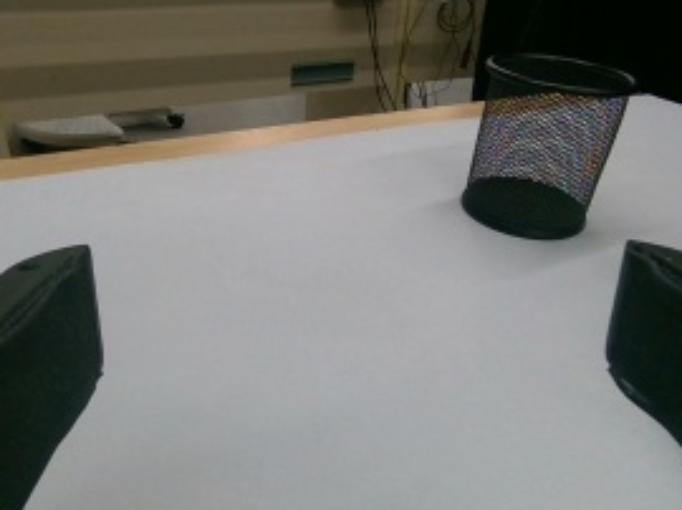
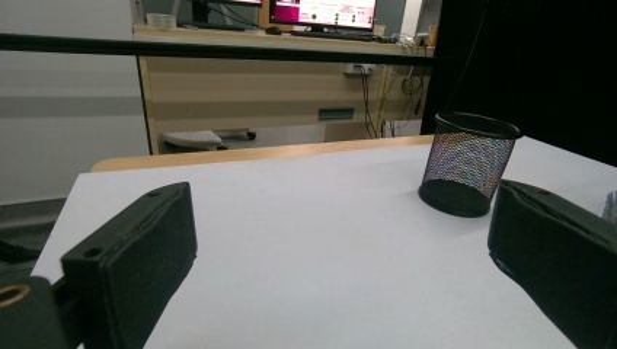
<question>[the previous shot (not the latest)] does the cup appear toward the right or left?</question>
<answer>right</answer>
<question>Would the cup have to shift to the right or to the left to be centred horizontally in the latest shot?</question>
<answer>left</answer>
